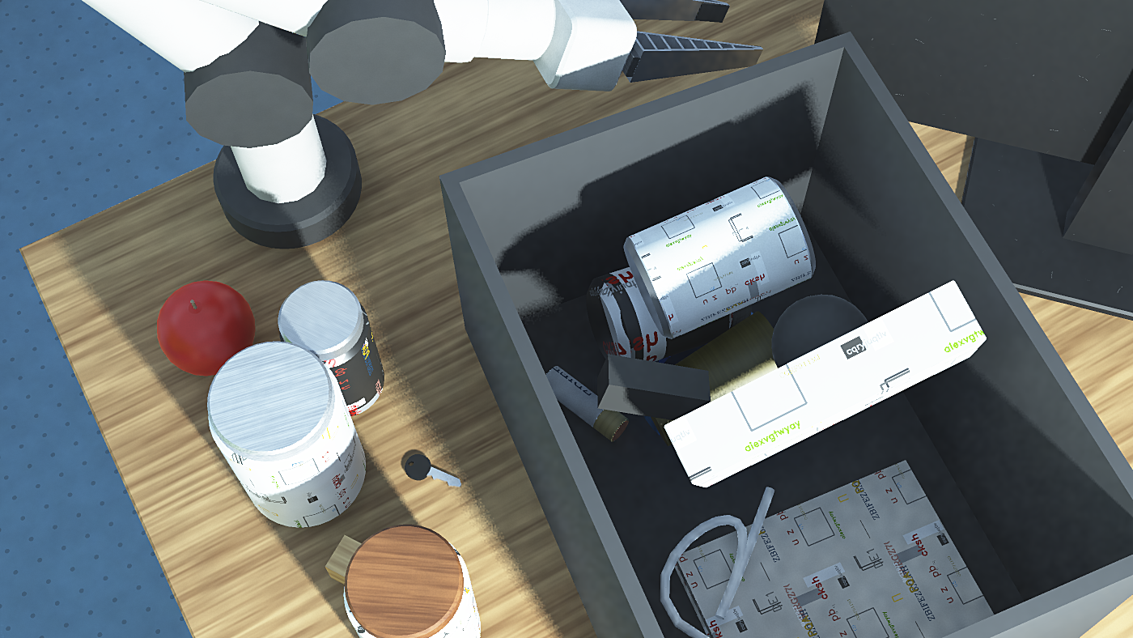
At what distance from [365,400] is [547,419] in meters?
0.27

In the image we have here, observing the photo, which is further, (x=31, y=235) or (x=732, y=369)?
(x=31, y=235)

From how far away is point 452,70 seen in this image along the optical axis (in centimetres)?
121.5

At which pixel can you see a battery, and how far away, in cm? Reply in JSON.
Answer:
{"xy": [585, 404], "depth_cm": 104.2}

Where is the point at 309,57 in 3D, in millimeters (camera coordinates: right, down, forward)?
(-165, -167, 891)

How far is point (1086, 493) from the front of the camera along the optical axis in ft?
2.77

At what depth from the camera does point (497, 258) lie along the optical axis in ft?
3.29

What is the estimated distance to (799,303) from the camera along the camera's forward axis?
91.8 centimetres

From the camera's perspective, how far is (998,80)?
101.9cm

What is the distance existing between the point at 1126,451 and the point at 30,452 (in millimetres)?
1391

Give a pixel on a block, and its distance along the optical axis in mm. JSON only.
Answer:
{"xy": [651, 388], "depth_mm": 876}

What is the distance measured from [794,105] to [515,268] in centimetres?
23.3

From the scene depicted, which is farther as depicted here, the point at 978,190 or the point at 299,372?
the point at 978,190

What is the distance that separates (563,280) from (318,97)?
1.14 m

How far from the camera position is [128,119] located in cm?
209.3

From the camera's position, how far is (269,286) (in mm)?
1118

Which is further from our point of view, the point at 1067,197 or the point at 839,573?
the point at 1067,197

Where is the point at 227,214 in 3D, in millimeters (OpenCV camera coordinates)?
(-273, -84, 1121)

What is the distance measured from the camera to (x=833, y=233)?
1086mm
